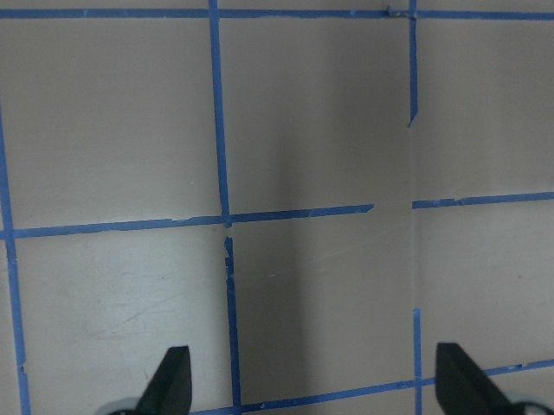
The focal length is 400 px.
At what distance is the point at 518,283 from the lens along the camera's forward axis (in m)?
0.56

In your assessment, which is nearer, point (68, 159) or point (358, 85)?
point (68, 159)

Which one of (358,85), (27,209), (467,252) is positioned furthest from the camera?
(467,252)

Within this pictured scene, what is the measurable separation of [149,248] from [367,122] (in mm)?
307

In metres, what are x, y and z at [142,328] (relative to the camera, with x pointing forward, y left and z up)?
(0.473, 0.164, -0.143)

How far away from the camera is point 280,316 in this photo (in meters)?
0.50

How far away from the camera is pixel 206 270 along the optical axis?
481 mm

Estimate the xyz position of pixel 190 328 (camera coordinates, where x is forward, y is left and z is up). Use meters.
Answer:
(0.482, 0.108, -0.146)

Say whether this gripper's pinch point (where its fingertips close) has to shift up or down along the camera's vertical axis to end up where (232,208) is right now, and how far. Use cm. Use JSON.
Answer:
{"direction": "up", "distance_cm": 5.6}

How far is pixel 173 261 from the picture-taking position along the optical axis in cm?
47.4

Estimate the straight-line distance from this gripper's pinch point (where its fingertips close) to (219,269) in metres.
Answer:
0.34

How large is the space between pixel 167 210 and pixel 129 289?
102 millimetres

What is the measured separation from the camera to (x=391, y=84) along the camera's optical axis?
0.50 m

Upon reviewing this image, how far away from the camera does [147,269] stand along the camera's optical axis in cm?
47.0

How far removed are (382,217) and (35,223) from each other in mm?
410

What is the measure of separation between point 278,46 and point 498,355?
0.51 m

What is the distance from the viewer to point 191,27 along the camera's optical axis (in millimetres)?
460

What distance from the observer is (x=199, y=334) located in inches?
19.08

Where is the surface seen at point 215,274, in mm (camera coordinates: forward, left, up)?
(483, 78, -82)

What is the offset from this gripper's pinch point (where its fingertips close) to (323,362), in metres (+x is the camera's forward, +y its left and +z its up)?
(0.353, -0.043, -0.141)

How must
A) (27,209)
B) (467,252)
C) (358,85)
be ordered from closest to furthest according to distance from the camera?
(27,209) → (358,85) → (467,252)

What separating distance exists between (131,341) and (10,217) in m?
0.19

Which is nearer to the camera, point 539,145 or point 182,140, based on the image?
point 182,140

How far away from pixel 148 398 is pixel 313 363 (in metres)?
0.43

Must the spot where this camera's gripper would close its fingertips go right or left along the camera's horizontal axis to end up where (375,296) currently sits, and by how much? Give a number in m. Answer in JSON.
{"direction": "right", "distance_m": 0.110}

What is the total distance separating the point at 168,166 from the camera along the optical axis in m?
0.47

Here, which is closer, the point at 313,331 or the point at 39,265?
the point at 39,265
